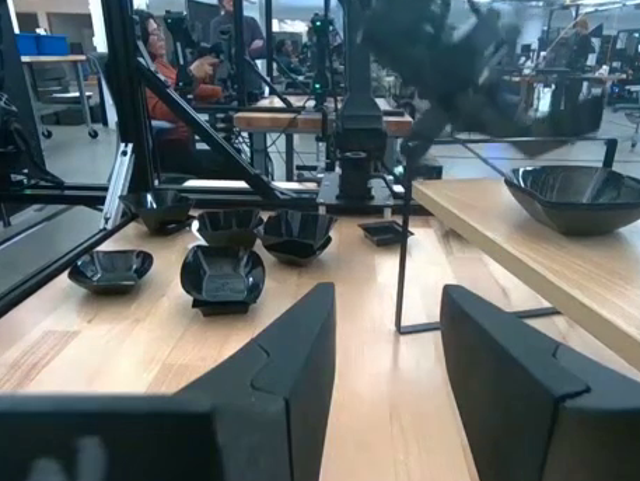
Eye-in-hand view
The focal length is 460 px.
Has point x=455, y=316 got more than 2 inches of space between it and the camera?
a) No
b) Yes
b) Yes
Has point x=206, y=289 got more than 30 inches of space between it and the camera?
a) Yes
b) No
b) No
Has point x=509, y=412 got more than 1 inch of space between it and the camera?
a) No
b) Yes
b) Yes
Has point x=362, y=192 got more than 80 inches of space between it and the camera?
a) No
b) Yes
a) No
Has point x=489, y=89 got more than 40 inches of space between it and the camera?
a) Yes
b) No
b) No
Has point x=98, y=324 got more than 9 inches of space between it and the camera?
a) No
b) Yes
b) Yes
